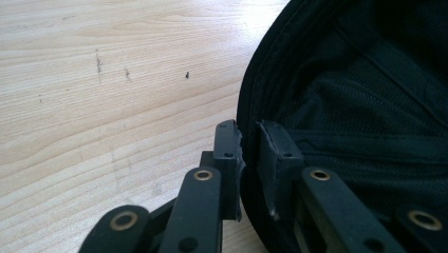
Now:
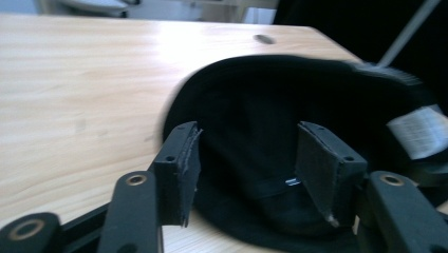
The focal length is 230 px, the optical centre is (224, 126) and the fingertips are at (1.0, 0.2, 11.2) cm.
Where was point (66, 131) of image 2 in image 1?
[83, 72]
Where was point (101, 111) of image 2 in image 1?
[125, 43]
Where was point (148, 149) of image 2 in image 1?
[191, 88]
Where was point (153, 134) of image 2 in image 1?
[196, 68]
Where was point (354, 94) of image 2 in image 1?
out of view
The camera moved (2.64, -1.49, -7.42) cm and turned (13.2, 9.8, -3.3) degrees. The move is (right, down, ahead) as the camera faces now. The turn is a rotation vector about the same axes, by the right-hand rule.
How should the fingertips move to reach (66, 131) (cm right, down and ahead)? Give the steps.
Match in image 1: (83, 72)
Lens distortion: small
Without the rotation = (83, 72) rotated by (-13.2, -9.8, 3.3) degrees = (30, 113)
Disparity in x = 30 - 66 = -36 px
Pixels from centre = 30 - 224 = -194 px
Depth = (focal length * move right - pixels from centre * move ahead) / disparity = (230 * 2.64 - (-194) * (-7.42)) / (-36) = (607.2 - 1439.48) / (-36) = -832.28 / (-36) = 23.1 cm
Right of the camera = (x - centre x) * depth / focal length = (66 - 224) * 23.1 / 230 = -15.9 cm
Down from the camera = (y - centre y) * depth / focal length = (131 - 126) * 23.1 / 230 = 0.5 cm
Offset = (right, down, depth) - fingertips = (-15.9, 0.5, 23.1) - (1.0, 0.2, 11.2) = (-16.9, 0.3, 11.9) cm
Between the fingers? no
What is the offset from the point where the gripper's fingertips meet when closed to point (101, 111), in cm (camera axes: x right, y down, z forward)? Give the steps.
Match in image 1: (125, 43)
Lens distortion: small
Without the rotation = (125, 43) rotated by (-13.2, -9.8, 3.3) degrees = (86, 88)
Disparity in y = 88 - 111 = -23 px
Pixels from centre = 88 - 126 = -38 px
Depth = (focal length * move down - pixels from centre * move ahead) / disparity = (230 * (-1.49) - (-38) * (-7.42)) / (-23) = (-342.7 - 281.96) / (-23) = -624.66 / (-23) = 27.2 cm
Right of the camera = (x - centre x) * depth / focal length = (101 - 224) * 27.2 / 230 = -14.5 cm
Down from the camera = (y - centre y) * depth / focal length = (111 - 126) * 27.2 / 230 = -1.8 cm
Offset = (right, down, depth) - fingertips = (-14.5, -1.8, 27.2) - (1.0, 0.2, 11.2) = (-15.5, -2.0, 16.0) cm
Between the fingers? no
